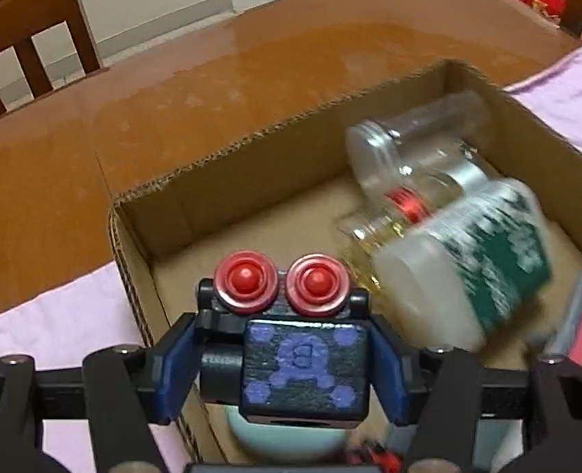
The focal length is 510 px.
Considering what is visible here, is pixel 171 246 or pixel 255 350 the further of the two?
pixel 171 246

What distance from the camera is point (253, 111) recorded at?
0.421 meters

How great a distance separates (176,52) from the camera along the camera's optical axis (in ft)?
1.621

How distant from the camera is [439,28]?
1.568 feet

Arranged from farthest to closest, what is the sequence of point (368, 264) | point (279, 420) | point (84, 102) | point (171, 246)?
1. point (84, 102)
2. point (171, 246)
3. point (368, 264)
4. point (279, 420)

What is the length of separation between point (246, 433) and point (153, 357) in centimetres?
12.9

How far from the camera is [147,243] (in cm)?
30.7

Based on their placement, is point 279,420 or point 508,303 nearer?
point 279,420

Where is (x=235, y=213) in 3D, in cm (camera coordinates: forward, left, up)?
(32.7, 3.6, 1.5)

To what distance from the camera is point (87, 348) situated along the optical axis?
0.298 meters

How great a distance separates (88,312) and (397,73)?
1.071 ft

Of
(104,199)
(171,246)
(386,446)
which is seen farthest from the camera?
(104,199)

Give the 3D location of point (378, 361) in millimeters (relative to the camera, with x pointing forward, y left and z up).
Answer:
(129, -23, -33)

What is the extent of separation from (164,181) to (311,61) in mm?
237

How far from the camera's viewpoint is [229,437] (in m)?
0.244

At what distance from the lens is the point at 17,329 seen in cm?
30.9

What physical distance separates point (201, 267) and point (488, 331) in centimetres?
17.5

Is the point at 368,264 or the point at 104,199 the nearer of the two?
the point at 368,264

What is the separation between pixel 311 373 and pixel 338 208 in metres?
0.211

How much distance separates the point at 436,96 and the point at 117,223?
227 mm

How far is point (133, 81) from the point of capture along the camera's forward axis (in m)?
0.470

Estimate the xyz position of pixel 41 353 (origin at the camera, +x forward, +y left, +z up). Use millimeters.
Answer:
(297, 161, -78)

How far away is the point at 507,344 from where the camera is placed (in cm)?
26.0
